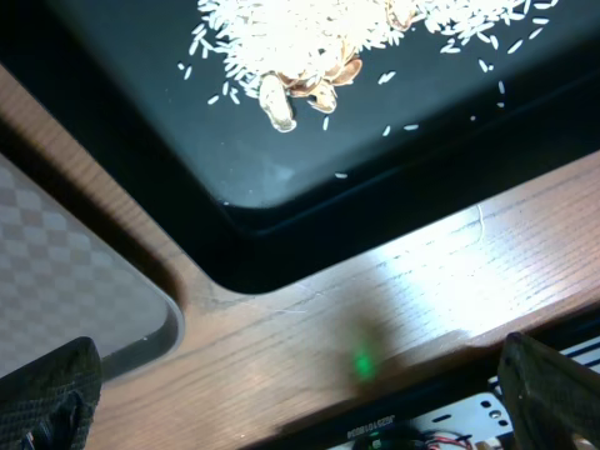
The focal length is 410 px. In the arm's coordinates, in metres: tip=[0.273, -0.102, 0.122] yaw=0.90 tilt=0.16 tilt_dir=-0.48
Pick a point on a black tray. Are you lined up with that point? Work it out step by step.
Black tray: pixel (233, 181)
Where the gripper would land: (285, 146)
Offset right in the picture ≈ -0.028 m
Offset up in the picture ≈ -0.020 m
Picture right, in the arm's axes = (cos(yaw), sin(yaw)) = (cos(0.90), sin(0.90)) = (0.622, 0.783)
Picture up, in the arm's axes = (-sin(yaw), cos(yaw)) = (-0.783, 0.622)
Move = offset right · picture right + offset up · picture up = -0.028 · (0.622, 0.783) + (-0.020) · (-0.783, 0.622) = (-0.002, -0.034) m
Target = tip + move = (0.273, -0.102) + (-0.002, -0.034) = (0.271, -0.136) m
Distance to move = √((-0.002)² + (-0.034)²) = 0.034 m
Lined up (within 0.02 m)? 0.034 ≥ 0.02, so no
